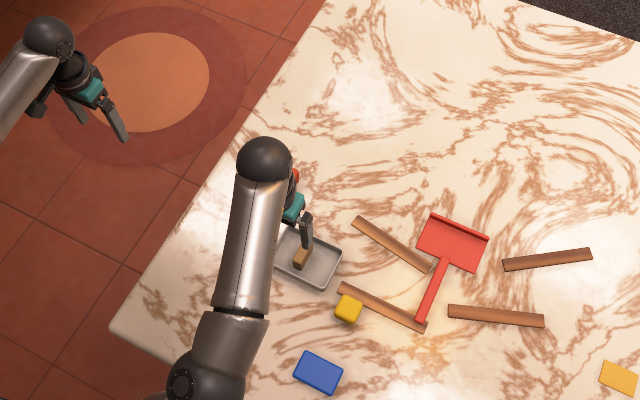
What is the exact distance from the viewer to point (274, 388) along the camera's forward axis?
1.127m

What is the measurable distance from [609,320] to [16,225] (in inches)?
82.61

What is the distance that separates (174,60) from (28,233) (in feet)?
3.216

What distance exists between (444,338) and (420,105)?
0.583 meters

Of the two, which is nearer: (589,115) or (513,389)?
(513,389)

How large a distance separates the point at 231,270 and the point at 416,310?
2.132 ft

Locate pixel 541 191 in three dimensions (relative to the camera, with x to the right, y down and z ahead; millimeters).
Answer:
(515, -20, 1320)

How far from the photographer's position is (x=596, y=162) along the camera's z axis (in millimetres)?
1354

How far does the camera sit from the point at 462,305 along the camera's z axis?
1193 mm

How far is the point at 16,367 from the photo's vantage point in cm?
200.4

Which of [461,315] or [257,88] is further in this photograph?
[257,88]

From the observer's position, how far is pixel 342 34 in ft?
5.021

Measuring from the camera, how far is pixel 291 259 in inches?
48.97

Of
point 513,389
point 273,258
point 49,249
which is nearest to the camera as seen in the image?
point 273,258

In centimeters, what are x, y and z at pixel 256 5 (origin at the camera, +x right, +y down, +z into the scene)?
(-30.8, -94.5, 275.7)

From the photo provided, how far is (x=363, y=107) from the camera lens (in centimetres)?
142.5

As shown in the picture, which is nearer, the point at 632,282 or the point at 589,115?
the point at 632,282

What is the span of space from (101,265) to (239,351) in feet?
5.636

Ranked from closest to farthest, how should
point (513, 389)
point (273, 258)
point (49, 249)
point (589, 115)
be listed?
1. point (273, 258)
2. point (513, 389)
3. point (589, 115)
4. point (49, 249)

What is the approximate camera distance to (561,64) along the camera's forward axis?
4.868 feet

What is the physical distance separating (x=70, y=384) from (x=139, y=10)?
1.734 m

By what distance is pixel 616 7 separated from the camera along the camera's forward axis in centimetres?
238.6

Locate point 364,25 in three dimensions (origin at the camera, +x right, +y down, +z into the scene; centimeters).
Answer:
(12.1, -47.5, 154.4)
